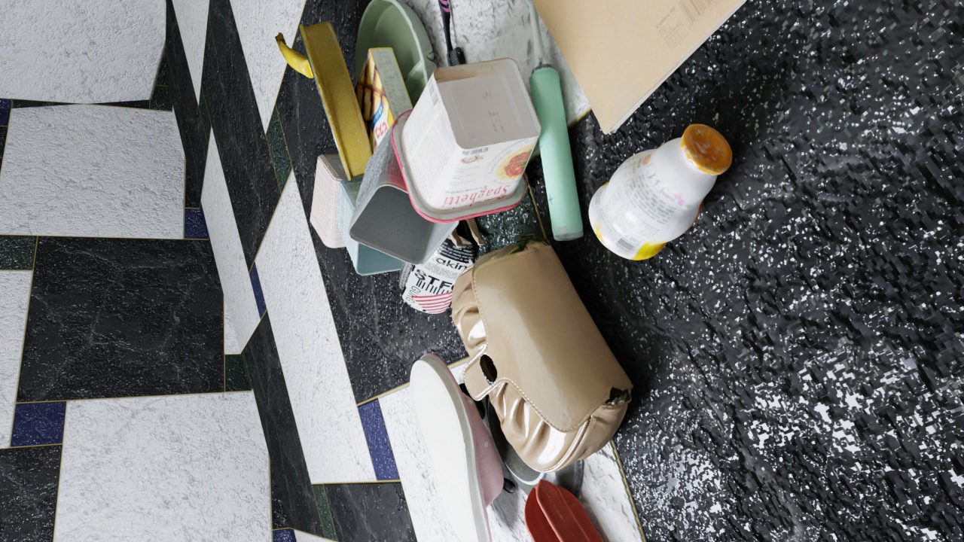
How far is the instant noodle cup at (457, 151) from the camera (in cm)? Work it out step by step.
Edges: (465, 64), (465, 219)
Physical size ≈ 13.7 cm
Apparent size = 219 − 64 = 155 px
Focal length ≈ 690 px
Distance = focal length × physical size ÷ apparent size = 690 × 13.7 ÷ 155 = 61.0 cm
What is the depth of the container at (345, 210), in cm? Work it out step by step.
Edges: (341, 181), (387, 272)
Physical size ≈ 13.6 cm
Apparent size = √((387 − 341)² + (272 − 181)²) = 102 px
Distance = focal length × physical size ÷ apparent size = 690 × 13.6 ÷ 102 = 92.0 cm
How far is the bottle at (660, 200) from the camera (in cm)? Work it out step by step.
Edges: (718, 131), (603, 246)
Physical size ≈ 10.9 cm
Apparent size = √((718 − 603)² + (246 − 131)²) = 163 px
Distance = focal length × physical size ÷ apparent size = 690 × 10.9 ÷ 163 = 46.1 cm
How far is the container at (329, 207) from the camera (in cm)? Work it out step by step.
Edges: (334, 154), (326, 246)
Physical size ≈ 13.5 cm
Apparent size = √((334 − 326)² + (246 − 154)²) = 92 px
Distance = focal length × physical size ÷ apparent size = 690 × 13.5 ÷ 92 = 101.2 cm
